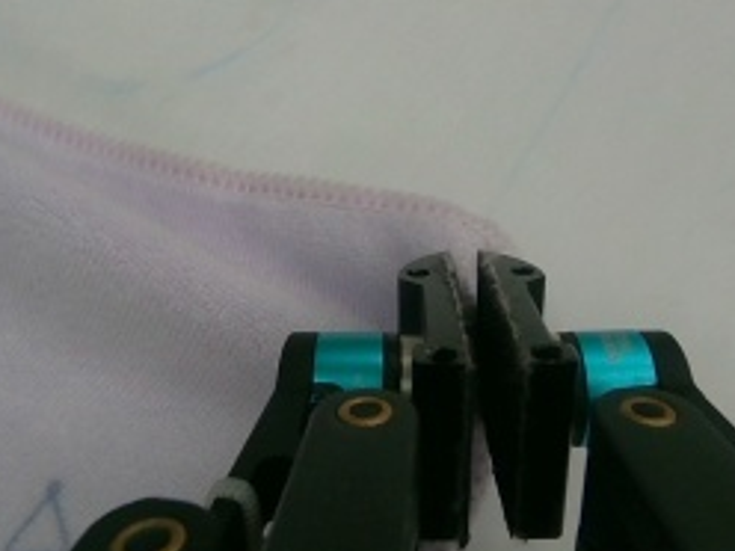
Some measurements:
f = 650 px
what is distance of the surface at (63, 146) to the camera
129 millimetres
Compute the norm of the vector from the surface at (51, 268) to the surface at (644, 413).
95 millimetres
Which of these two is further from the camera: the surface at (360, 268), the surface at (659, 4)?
The surface at (659, 4)
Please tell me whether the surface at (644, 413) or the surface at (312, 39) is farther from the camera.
The surface at (312, 39)
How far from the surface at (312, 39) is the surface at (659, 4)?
95 millimetres
